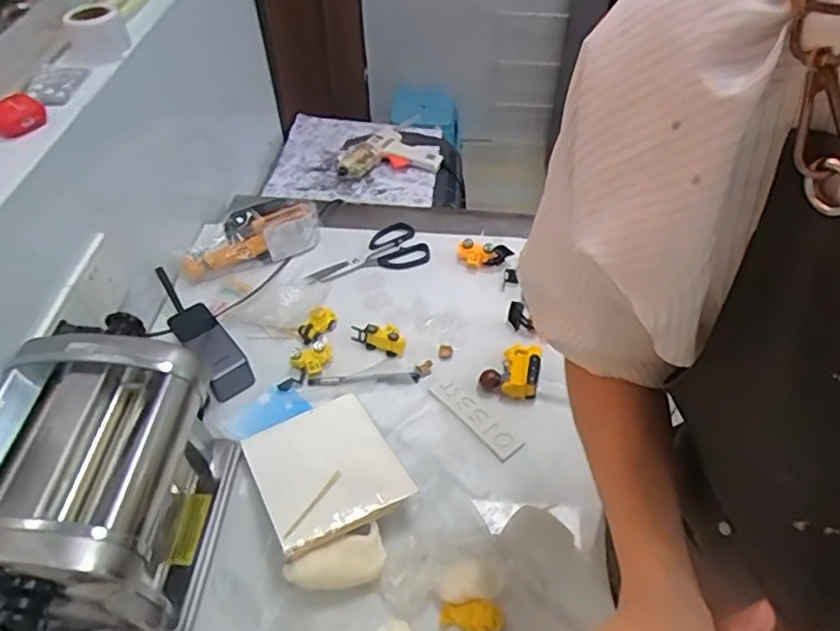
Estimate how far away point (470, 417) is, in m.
0.75
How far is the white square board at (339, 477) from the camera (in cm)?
68.9
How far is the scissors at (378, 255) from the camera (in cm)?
92.9
